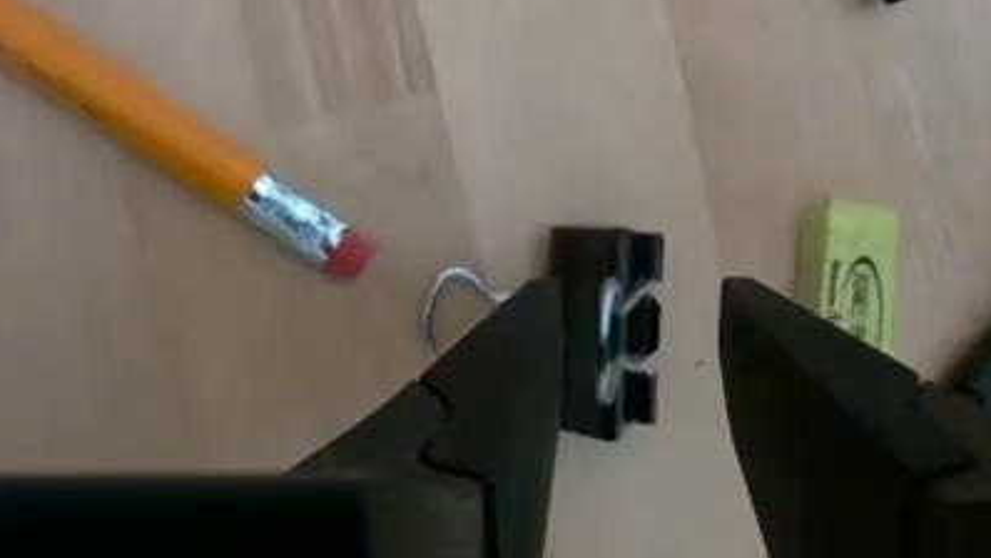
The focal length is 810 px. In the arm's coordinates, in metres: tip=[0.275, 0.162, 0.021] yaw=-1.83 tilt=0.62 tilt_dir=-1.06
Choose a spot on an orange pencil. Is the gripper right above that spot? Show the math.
Orange pencil: at (61, 70)
Where the gripper would land: (531, 290)
Error right in the picture ≈ -0.070 m
Error up in the picture ≈ 0.031 m
Picture right, in the arm's axes = (cos(yaw), sin(yaw)) = (cos(-1.83), sin(-1.83)) = (-0.256, -0.967)
Picture up, in the arm's axes = (-sin(yaw), cos(yaw)) = (0.967, -0.256)
Move = error right * picture right + error up * picture up = -0.070 * (-0.256, -0.967) + 0.031 * (0.967, -0.256) = (0.048, 0.060) m
Goal = tip + move = (0.275, 0.162) + (0.048, 0.060) = (0.323, 0.222) m
Length of the move = sqrt(0.048^2 + 0.060^2) = 0.077 m
Lined up (within 0.02 m)? 0.077 >= 0.02, so no
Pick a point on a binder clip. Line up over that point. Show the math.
Binder clip: at (608, 320)
Where the gripper would land: (531, 290)
Error right in the picture ≈ 0.008 m
Error up in the picture ≈ -0.004 m
Picture right, in the arm's axes = (cos(yaw), sin(yaw)) = (cos(-1.83), sin(-1.83)) = (-0.256, -0.967)
Picture up, in the arm's axes = (-sin(yaw), cos(yaw)) = (0.967, -0.256)
Move = error right * picture right + error up * picture up = 0.008 * (-0.256, -0.967) + (-0.004) * (0.967, -0.256) = (-0.006, -0.007) m
Goal = tip + move = (0.275, 0.162) + (-0.006, -0.007) = (0.269, 0.155) m
Length of the move = sqrt((-0.006)^2 + (-0.007)^2) = 0.009 m
Lined up already (within 0.02 m)? 0.009 < 0.02, so yes
